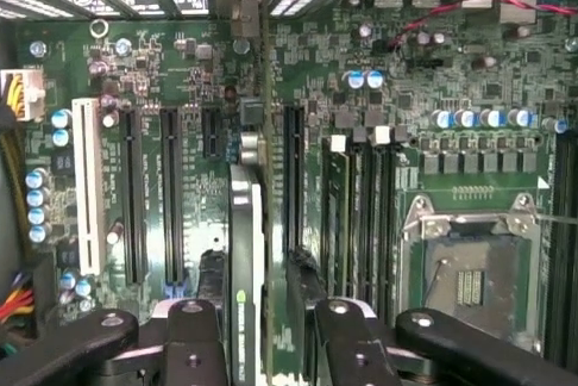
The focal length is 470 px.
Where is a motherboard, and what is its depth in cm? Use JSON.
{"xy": [402, 149], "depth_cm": 23.6}
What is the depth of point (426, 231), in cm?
24.0
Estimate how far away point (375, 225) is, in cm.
24.3
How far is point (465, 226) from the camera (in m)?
0.242
